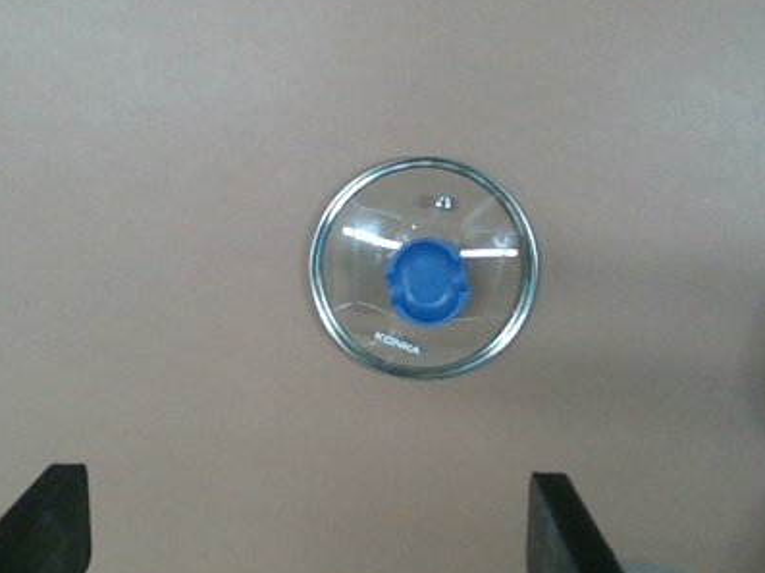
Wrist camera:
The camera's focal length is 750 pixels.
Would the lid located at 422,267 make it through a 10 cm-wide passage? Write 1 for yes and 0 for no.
0
